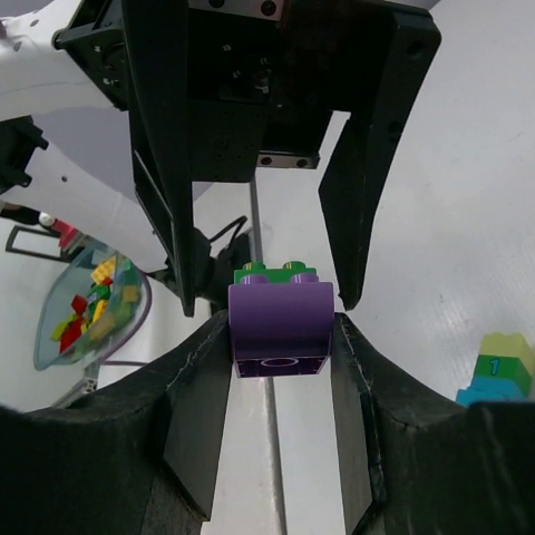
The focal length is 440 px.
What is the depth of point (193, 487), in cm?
9.0
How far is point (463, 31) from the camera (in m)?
0.557
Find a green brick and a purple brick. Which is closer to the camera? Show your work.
Green brick: pixel (488, 367), depth ≈ 33.0 cm
Purple brick: pixel (281, 322), depth ≈ 13.1 cm
Comparison: 13.1 < 33.0
Answer: purple brick
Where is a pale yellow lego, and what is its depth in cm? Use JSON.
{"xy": [496, 344], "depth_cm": 33.9}
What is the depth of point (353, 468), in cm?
8.1
